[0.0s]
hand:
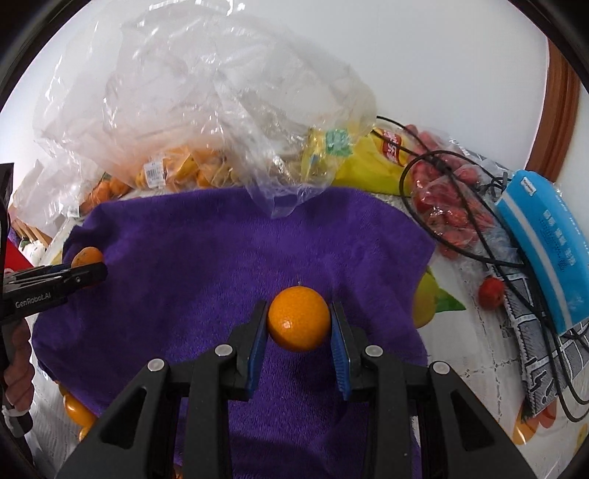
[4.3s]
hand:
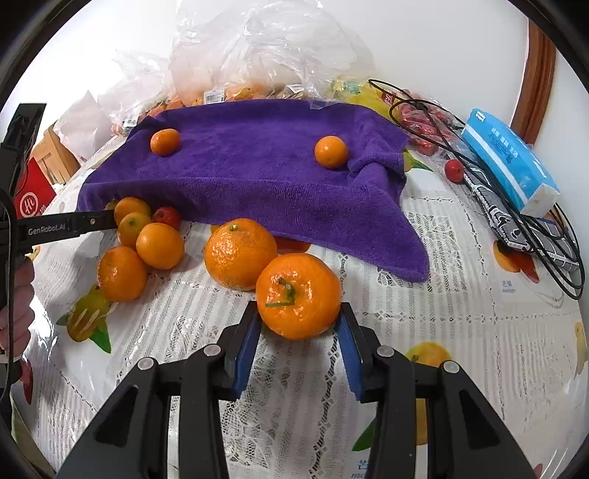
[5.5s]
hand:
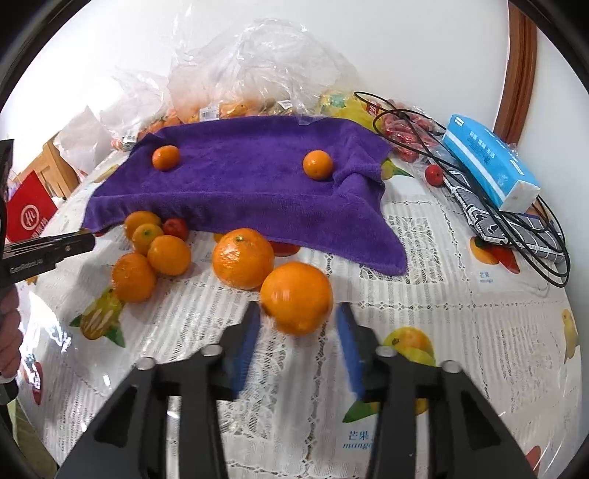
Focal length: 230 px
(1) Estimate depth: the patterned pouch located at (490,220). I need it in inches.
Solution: Roughly 7.0 inches
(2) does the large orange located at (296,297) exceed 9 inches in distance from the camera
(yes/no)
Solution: No
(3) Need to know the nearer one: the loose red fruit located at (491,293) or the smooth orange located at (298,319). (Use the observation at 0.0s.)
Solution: The smooth orange
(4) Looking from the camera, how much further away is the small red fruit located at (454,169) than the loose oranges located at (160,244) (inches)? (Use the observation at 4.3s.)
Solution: Roughly 3.0 inches
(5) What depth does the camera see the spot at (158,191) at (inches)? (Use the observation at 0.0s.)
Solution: Roughly 10.5 inches
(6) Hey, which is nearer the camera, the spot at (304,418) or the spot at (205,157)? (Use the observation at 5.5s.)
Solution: The spot at (304,418)
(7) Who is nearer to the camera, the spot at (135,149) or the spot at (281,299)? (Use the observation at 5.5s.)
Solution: The spot at (281,299)
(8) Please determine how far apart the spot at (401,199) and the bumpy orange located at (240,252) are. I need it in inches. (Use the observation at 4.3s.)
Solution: Roughly 6.0 inches
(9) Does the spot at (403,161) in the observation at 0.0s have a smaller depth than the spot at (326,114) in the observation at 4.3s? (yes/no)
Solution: Yes
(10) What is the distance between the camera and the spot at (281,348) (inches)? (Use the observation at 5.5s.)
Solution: Roughly 5.3 inches
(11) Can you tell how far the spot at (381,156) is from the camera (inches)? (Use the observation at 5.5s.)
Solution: Roughly 10.4 inches
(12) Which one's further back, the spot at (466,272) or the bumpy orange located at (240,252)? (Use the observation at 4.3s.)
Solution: The spot at (466,272)
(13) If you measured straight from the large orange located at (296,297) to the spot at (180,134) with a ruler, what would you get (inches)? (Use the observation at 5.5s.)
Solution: Roughly 14.5 inches
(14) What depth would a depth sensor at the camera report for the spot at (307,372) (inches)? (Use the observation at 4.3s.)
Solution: Roughly 4.3 inches
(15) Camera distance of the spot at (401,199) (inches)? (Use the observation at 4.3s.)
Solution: Roughly 7.5 inches
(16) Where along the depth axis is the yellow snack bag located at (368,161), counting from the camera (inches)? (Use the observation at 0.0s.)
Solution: Roughly 8.3 inches
